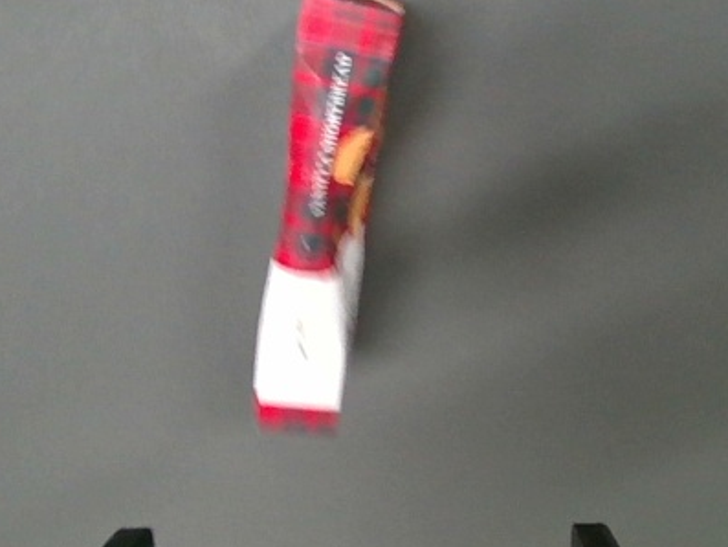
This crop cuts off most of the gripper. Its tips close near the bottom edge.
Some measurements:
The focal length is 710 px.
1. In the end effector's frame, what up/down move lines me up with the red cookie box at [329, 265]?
Up: 1.4 in.
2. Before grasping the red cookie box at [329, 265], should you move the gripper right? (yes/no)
No.
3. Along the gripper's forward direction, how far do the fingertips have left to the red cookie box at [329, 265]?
About 8.5 in.
